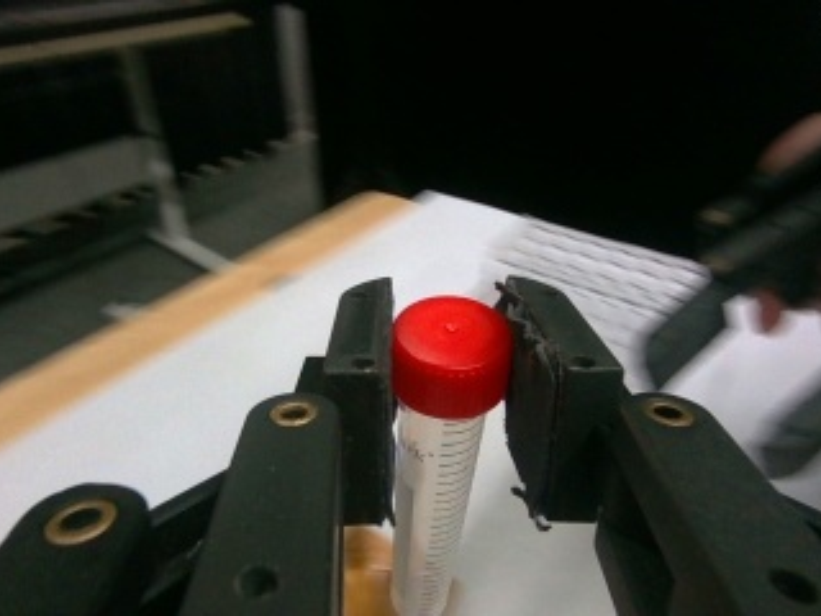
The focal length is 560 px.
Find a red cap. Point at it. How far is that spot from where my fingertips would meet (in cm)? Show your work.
Where the fingertips would meet: pixel (446, 341), depth ≈ 11.2 cm
Red cap: pixel (450, 332), depth ≈ 9.5 cm
Ahead = object depth − fingertip depth = 9.5 − 11.2 = -1.7 cm
Right of the fingertips ≈ -0.1 cm
Down from the fingertips ≈ -0.3 cm
Straight-line distance = √(ahead² + right² + down²) = √((-1.7)² + (-0.1)² + (-0.3)²) = 1.7 cm
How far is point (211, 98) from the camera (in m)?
2.29
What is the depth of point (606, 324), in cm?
42.1
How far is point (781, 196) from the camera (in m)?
0.20
